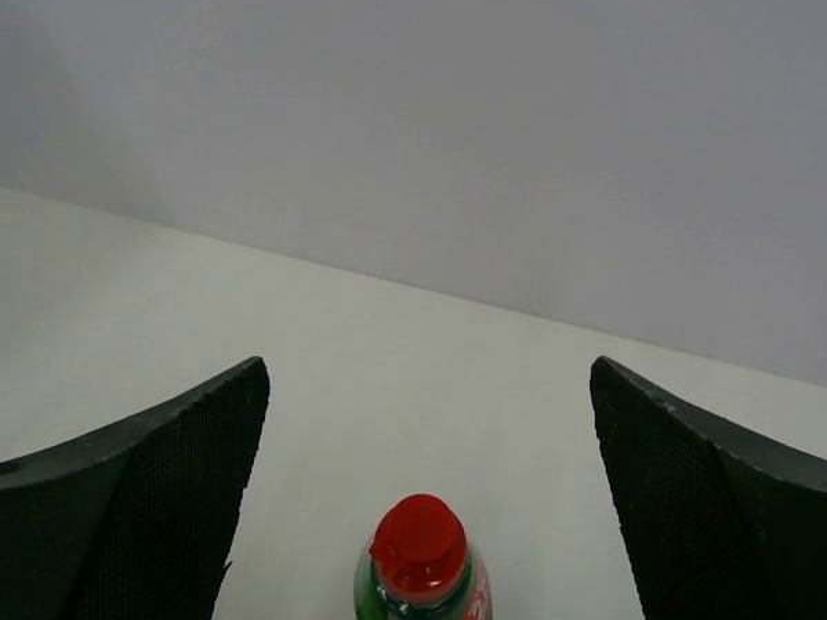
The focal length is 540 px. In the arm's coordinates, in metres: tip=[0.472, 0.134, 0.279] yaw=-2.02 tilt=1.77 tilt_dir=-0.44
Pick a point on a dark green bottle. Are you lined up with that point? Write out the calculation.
Dark green bottle: pixel (421, 573)
Going straight down, the gripper lands: below the picture
Gap right in the picture ≈ 0.000 m
Gap up in the picture ≈ -0.027 m, after correcting for the viewing angle (in raw pixels, the point is above the landing spot)
Picture right, in the arm's axes = (cos(yaw), sin(yaw)) = (cos(-2.02), sin(-2.02)) = (-0.434, -0.901)
Picture up, in the arm's axes = (-sin(yaw), cos(yaw)) = (0.901, -0.434)
Move = gap right × picture right + gap up × picture up = 0.000 × (-0.434, -0.901) + (-0.027) × (0.901, -0.434) = (-0.024, 0.012) m
New position = tip + move = (0.472, 0.134) + (-0.024, 0.012) = (0.448, 0.146) m
Distance to move = √((-0.024)² + 0.012²) = 0.027 m
Lined up (within 0.02 m)? 0.027 ≥ 0.02, so no
